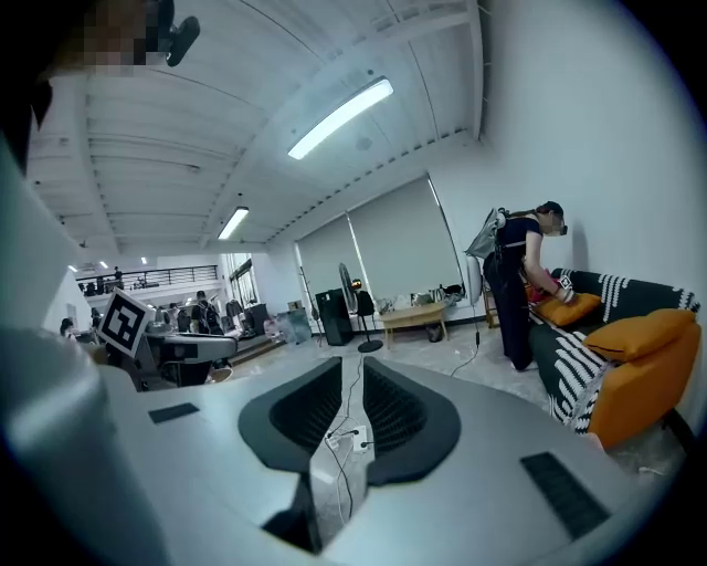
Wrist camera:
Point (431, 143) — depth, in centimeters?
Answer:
~217 centimetres
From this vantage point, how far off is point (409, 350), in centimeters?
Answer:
~206 centimetres
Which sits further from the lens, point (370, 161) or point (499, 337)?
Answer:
point (370, 161)
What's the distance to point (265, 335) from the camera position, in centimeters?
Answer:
~404 centimetres
